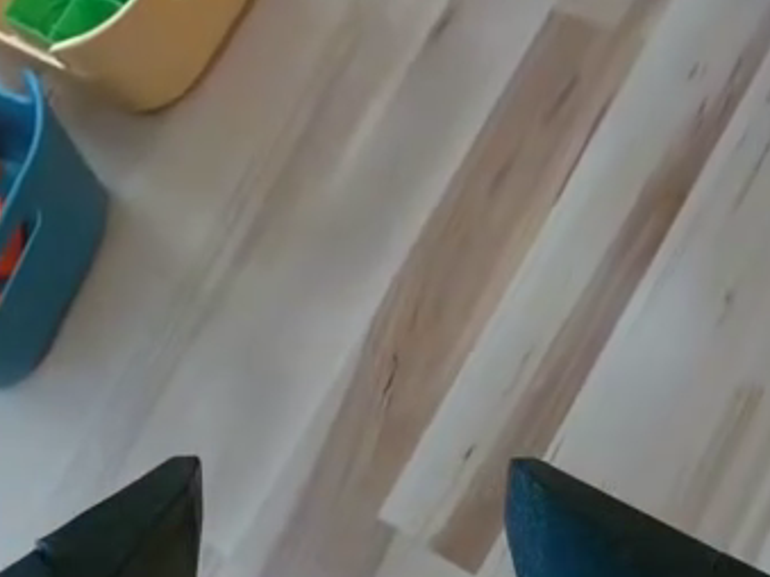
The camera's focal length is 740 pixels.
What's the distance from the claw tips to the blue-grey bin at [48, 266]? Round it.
25 centimeters
